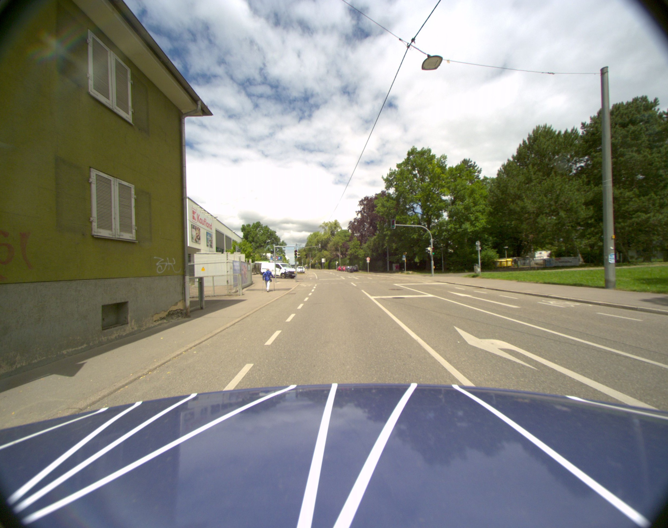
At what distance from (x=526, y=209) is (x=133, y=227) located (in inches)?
1244

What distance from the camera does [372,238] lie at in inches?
1943

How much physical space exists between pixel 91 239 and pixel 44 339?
1.86 metres

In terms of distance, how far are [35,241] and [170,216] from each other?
10.7ft

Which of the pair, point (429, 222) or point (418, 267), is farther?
point (418, 267)

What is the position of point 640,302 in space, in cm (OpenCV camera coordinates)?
(1050, 125, 808)

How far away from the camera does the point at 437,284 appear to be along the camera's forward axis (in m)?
17.9

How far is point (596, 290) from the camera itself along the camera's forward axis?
1101 cm

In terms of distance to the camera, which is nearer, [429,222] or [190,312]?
[190,312]

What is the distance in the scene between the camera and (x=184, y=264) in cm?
712

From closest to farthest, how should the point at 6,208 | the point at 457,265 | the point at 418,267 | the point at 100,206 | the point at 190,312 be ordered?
the point at 6,208, the point at 100,206, the point at 190,312, the point at 457,265, the point at 418,267

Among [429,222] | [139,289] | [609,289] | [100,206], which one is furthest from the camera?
[429,222]

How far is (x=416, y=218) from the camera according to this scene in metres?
33.6

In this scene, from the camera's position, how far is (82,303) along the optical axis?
4.38 metres

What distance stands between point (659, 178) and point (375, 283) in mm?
25801

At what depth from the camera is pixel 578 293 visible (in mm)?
10548

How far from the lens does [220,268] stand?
21.5 m

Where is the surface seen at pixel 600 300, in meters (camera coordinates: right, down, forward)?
(10.03, 1.26, 8.86)

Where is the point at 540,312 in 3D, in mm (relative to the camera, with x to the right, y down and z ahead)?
(6669, 1486, 7619)

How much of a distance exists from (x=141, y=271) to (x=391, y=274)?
1197 inches

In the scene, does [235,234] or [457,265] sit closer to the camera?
[457,265]

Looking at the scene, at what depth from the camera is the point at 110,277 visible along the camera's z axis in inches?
194

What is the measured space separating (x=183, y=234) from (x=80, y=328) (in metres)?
3.53
